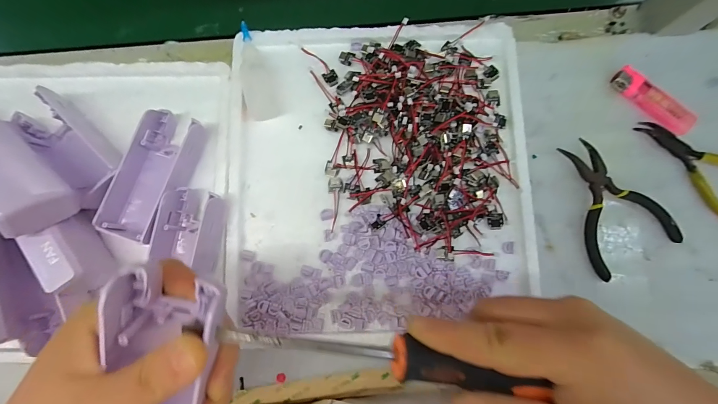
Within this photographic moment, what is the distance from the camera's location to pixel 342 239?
0.28 m

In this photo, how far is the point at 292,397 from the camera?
0.899 feet

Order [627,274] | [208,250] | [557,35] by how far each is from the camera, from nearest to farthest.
[208,250] → [627,274] → [557,35]

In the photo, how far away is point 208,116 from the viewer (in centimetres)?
29.4

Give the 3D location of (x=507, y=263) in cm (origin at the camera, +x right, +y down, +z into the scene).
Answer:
(12.3, 5.1, 27.2)

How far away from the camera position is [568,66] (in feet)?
1.02

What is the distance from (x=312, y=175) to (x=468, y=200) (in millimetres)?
135

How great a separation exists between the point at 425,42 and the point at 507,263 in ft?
0.68

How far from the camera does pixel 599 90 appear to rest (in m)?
0.31

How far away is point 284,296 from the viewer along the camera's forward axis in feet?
0.88

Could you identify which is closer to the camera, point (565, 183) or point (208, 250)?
point (208, 250)

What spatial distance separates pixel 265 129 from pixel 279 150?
22mm

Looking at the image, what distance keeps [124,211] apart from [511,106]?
34.5 centimetres

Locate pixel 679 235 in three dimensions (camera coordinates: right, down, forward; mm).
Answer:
(276, 29, 282)

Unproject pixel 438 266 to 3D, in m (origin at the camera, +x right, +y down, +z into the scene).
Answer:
(0.066, 0.053, 0.269)

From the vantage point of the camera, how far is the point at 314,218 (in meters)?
0.28

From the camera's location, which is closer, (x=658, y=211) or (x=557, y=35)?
(x=658, y=211)

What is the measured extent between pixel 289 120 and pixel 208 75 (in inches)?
3.34

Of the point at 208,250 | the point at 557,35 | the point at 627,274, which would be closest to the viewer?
the point at 208,250

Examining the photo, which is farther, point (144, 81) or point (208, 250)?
point (144, 81)

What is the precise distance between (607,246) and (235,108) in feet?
1.14

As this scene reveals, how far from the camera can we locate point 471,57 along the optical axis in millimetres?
297

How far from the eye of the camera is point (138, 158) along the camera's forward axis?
0.903ft
